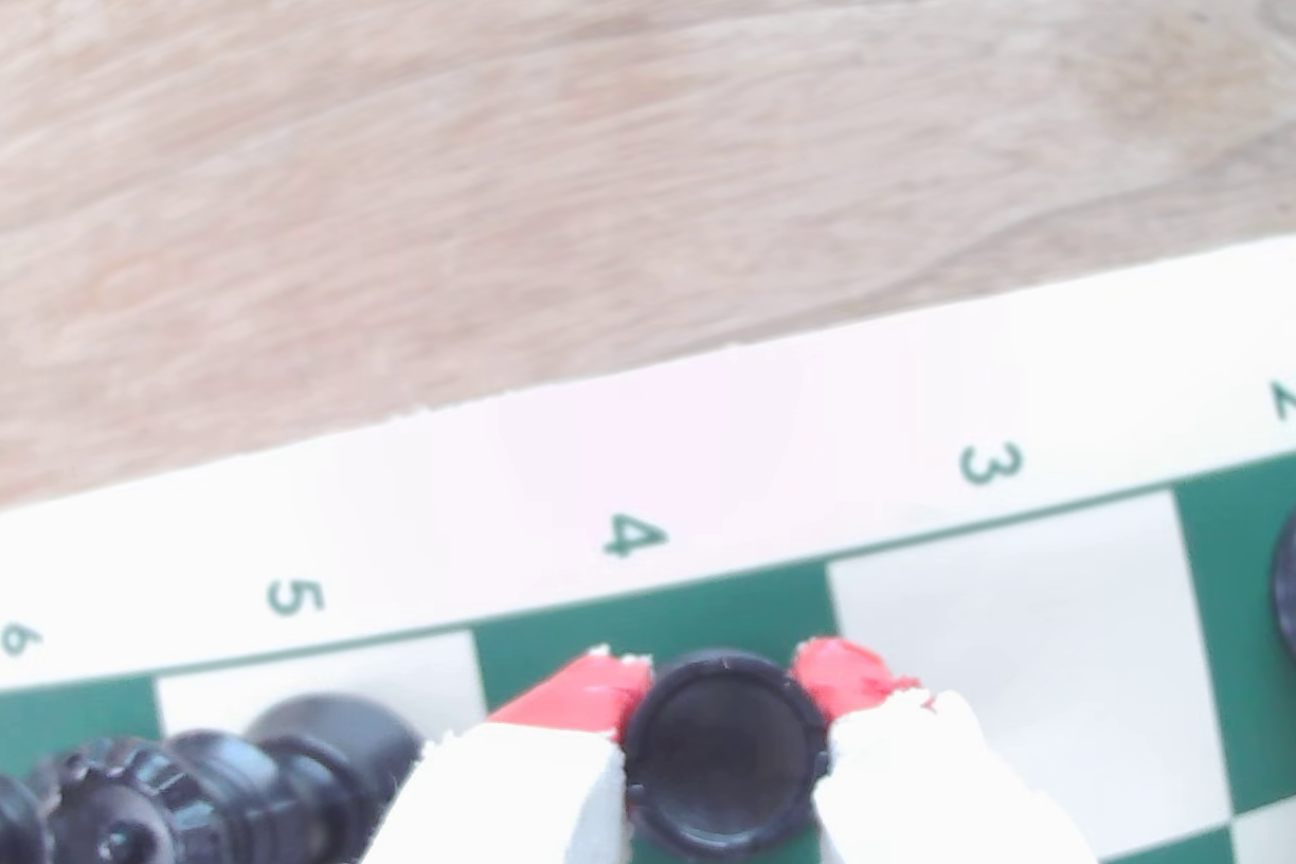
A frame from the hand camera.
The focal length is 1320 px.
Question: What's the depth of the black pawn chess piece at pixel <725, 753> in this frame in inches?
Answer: About 4.3 inches.

